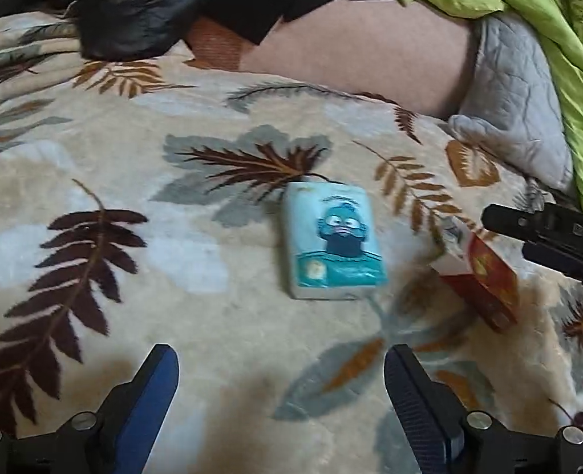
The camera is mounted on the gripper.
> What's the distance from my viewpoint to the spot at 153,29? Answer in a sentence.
The distance from the camera to the spot at 153,29 comes out to 34.3 cm.
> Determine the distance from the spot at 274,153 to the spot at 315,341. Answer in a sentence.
distance from the spot at 274,153 to the spot at 315,341 is roughly 17.5 cm
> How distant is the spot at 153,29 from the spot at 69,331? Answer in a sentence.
The spot at 69,331 and the spot at 153,29 sit about 36.1 cm from each other.
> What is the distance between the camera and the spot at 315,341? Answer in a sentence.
The camera sees the spot at 315,341 at a depth of 18.3 cm.
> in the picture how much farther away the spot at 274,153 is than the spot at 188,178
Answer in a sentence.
The distance from the camera to the spot at 274,153 exceeds that to the spot at 188,178 by 5.5 cm.
